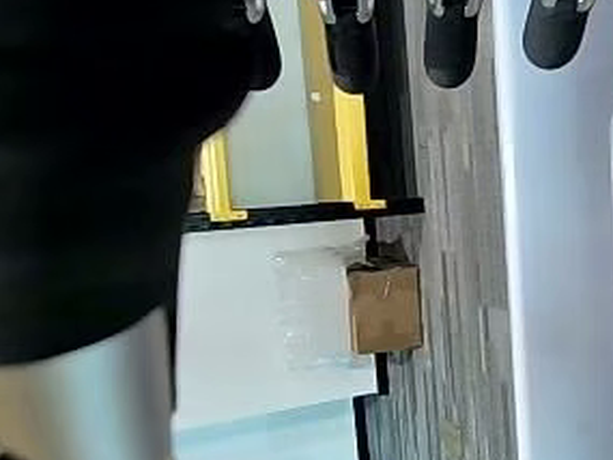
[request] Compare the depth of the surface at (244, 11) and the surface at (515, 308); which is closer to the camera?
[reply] The surface at (244, 11).
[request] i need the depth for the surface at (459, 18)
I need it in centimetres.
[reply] Approximately 14.2 centimetres.
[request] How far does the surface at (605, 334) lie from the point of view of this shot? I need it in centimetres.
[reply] It's 39.3 centimetres away.
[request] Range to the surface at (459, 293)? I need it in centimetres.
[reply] Somewhere near 127.9 centimetres.
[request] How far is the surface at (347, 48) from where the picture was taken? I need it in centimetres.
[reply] About 14.6 centimetres from the camera.
